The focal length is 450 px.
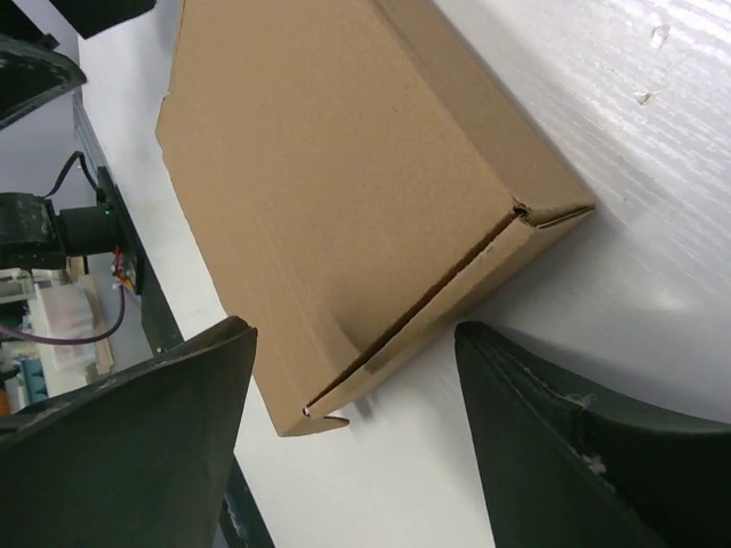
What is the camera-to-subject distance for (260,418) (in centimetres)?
32.4

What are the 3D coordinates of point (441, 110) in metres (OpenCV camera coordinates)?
(0.019, -0.039, 0.110)

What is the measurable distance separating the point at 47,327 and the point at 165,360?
946 mm

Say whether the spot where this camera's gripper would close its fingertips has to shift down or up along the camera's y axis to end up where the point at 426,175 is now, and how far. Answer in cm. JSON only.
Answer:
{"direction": "up", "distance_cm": 4.3}

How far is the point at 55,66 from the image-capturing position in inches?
9.10

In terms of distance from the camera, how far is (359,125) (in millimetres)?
134

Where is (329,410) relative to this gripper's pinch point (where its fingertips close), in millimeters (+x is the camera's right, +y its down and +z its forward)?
(-11, 38, 33)

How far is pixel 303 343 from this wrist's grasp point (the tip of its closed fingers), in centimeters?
4.0

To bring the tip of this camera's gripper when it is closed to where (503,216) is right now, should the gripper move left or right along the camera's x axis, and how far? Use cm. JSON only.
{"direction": "right", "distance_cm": 3.4}

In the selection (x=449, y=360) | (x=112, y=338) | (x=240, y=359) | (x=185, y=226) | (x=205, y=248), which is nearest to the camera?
(x=240, y=359)

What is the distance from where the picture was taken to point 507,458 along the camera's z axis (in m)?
0.097

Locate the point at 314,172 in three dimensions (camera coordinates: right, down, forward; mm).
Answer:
(-17, -34, 156)

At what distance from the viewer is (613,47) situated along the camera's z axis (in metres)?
0.104

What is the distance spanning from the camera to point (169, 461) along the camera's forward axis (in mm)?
83

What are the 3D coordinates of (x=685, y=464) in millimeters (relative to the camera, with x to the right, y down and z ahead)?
(35, 21, 48)

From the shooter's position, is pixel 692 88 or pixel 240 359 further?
pixel 240 359

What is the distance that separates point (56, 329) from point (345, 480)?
855mm

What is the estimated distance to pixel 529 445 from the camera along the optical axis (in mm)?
84

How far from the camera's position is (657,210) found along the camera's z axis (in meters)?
0.103

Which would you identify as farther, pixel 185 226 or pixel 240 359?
pixel 185 226

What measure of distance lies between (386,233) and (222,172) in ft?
0.373

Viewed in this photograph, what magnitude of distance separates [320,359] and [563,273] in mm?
93

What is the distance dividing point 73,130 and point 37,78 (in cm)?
63.1

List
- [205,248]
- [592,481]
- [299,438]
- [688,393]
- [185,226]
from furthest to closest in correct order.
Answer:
[185,226]
[299,438]
[205,248]
[688,393]
[592,481]

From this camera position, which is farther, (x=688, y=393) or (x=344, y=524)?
(x=344, y=524)

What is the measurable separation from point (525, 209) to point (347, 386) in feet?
0.316

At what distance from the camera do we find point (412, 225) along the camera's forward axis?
0.407 feet
